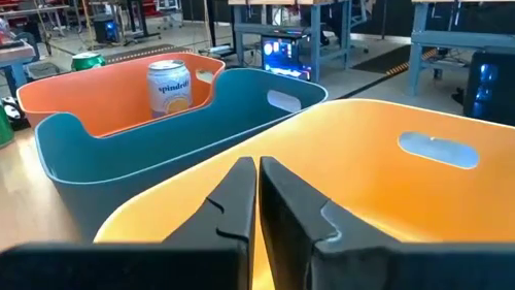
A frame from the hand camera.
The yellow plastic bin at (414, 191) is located 0.223 m from the end effector's fingertips.
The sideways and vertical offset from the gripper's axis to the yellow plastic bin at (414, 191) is 0.143 m right and 0.098 m down.
